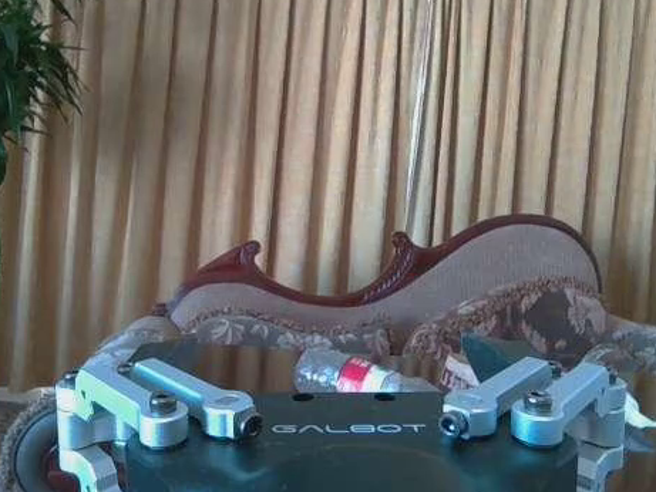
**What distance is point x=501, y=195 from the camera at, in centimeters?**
275.6cm

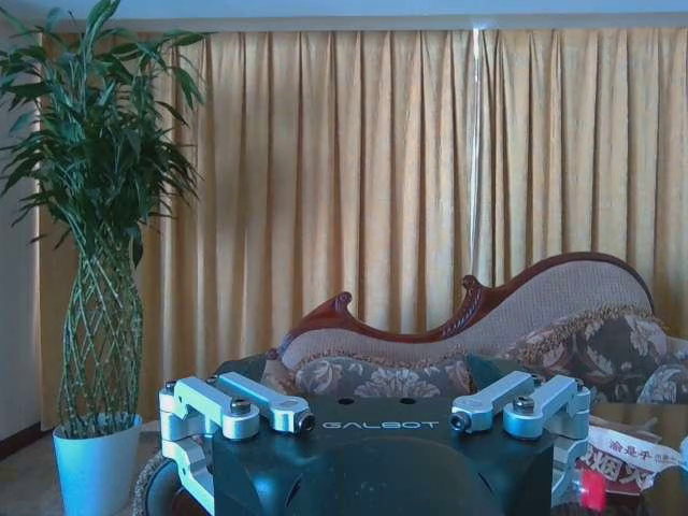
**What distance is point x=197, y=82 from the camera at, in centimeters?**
240.7cm

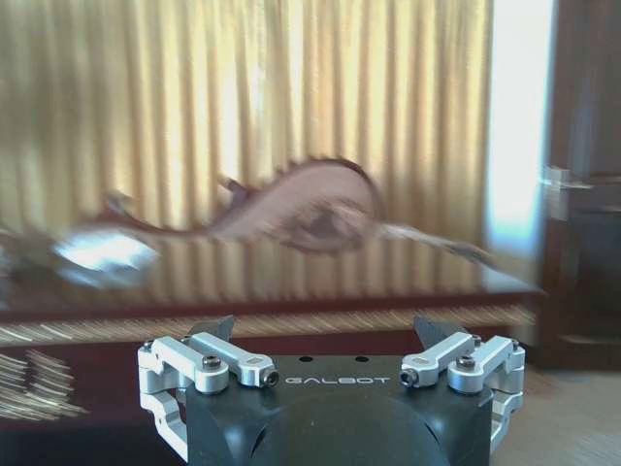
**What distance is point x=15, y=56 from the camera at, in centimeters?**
227.0cm

